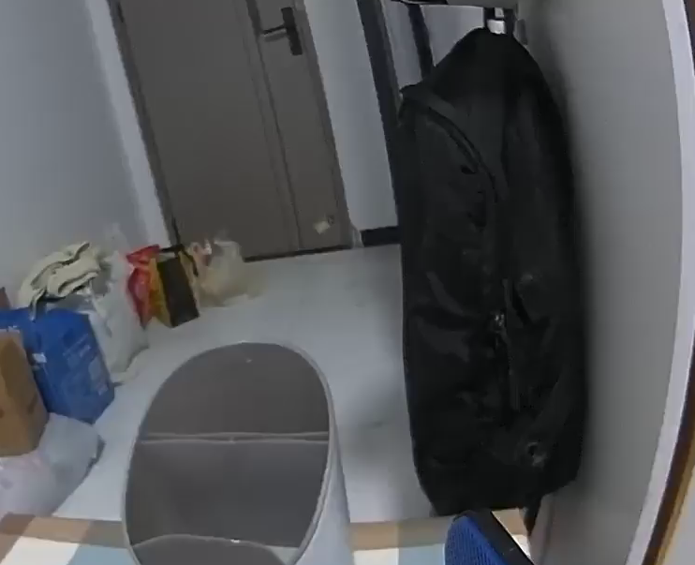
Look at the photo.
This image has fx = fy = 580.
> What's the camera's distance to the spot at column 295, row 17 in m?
2.30
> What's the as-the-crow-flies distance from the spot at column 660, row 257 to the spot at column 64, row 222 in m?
1.97
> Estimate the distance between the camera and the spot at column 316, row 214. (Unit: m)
2.62
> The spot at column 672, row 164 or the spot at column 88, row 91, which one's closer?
spot at column 672, row 164
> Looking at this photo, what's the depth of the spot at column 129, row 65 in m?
2.38
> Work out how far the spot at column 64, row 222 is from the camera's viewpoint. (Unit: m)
1.87
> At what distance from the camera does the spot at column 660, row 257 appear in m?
0.32
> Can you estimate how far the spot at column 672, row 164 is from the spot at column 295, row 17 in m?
2.31
